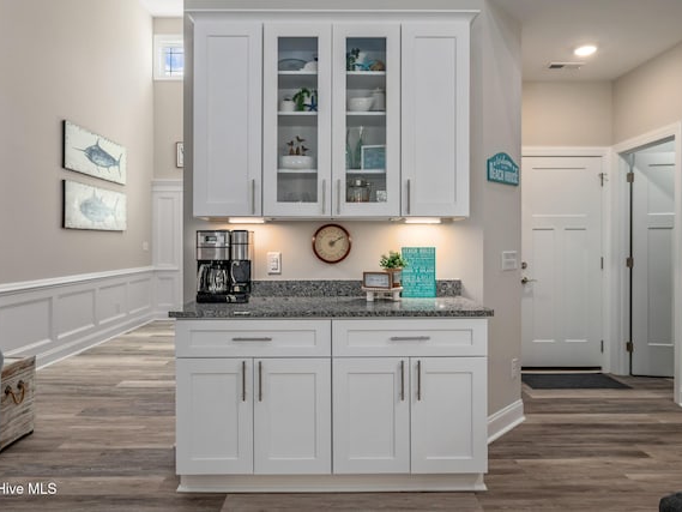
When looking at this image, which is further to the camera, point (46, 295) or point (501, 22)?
point (46, 295)

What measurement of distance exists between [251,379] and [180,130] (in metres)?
7.11

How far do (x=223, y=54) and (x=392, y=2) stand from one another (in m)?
1.09

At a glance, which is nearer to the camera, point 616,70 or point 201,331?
point 201,331

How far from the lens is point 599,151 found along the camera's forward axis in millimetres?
4978

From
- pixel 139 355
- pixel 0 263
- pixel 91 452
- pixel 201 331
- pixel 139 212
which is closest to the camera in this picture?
pixel 201 331

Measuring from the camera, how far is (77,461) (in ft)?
9.73

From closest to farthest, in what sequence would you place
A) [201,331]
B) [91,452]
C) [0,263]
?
[201,331]
[91,452]
[0,263]

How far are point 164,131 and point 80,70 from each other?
2.61m

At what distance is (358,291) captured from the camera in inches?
126

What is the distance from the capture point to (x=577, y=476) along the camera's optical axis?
2.82 metres

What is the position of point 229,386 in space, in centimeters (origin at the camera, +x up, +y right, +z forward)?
(-63, -54, 253)

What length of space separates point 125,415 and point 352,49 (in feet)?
9.54

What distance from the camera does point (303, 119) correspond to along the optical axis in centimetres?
290

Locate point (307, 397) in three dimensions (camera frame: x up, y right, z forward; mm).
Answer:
(-685, -163, 2542)

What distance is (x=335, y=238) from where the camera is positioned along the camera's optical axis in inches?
126

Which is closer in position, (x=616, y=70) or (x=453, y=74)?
(x=453, y=74)

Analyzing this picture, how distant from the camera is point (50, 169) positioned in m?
5.42

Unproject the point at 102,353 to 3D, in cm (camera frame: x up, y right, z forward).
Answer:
(-110, -271, 592)

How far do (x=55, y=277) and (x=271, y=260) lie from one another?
11.4 ft

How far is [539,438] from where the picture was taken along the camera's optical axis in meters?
3.36

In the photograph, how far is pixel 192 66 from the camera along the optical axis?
306 centimetres

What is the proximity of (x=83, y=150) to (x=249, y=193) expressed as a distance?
4.16 meters
